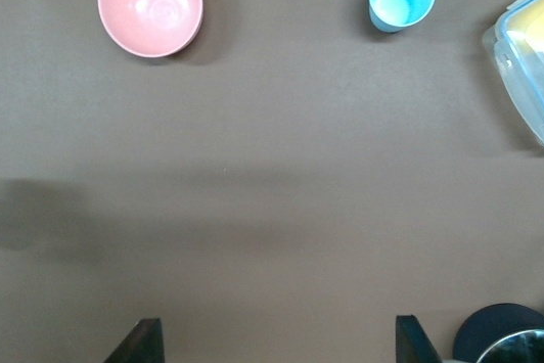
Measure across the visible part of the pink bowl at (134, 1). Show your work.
Physical span: about 13.0 cm
Edges: (98, 1), (201, 1)
Apparent span = 201 - 98 = 103 px
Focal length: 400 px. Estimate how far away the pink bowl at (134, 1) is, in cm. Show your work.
Depth = focal length * physical span / apparent span = 400 * 13.0 / 103 = 50.5 cm
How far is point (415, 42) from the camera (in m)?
0.540
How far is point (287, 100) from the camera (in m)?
0.558
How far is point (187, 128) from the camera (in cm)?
56.9
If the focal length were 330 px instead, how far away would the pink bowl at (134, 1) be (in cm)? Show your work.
Depth = focal length * physical span / apparent span = 330 * 13.0 / 103 = 41.7 cm
